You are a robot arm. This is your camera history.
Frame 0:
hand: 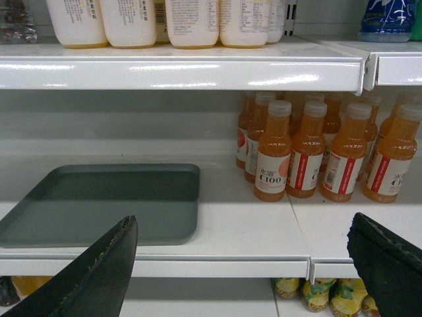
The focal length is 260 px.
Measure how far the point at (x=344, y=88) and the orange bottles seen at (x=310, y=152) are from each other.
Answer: 23.8 cm
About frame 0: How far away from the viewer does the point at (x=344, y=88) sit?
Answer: 27.1 cm
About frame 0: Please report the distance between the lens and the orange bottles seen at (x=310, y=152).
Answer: 49.7 cm
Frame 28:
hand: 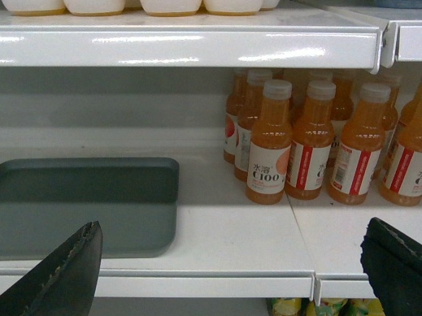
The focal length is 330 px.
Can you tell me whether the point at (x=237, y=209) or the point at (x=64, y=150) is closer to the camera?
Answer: the point at (x=237, y=209)
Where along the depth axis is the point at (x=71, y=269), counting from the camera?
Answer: 7.8 cm
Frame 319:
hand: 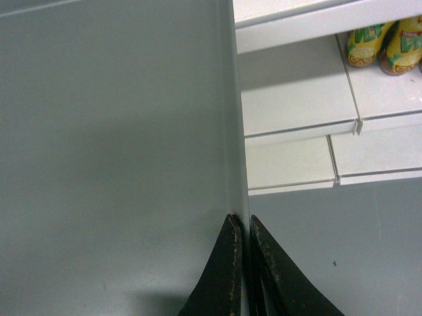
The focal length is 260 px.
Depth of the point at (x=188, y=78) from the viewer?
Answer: 13.1 cm
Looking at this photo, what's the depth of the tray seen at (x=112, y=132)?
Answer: 13.1 cm
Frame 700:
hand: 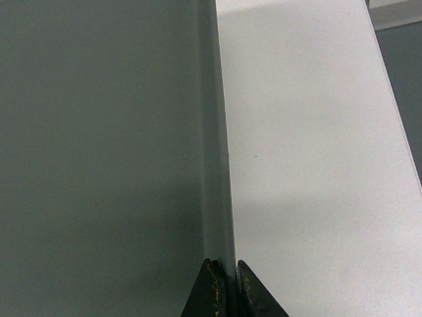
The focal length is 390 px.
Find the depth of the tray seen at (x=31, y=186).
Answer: 12.7 cm
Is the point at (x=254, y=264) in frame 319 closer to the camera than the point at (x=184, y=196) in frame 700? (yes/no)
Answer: yes
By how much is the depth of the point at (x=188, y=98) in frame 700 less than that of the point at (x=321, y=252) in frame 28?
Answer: 32.0 cm
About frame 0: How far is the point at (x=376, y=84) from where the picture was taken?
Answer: 27.0 cm
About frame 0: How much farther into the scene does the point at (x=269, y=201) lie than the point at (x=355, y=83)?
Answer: 25.9 cm
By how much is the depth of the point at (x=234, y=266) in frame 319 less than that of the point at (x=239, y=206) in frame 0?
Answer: 45.0 cm
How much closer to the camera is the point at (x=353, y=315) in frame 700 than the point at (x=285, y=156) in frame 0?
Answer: 30.6 cm
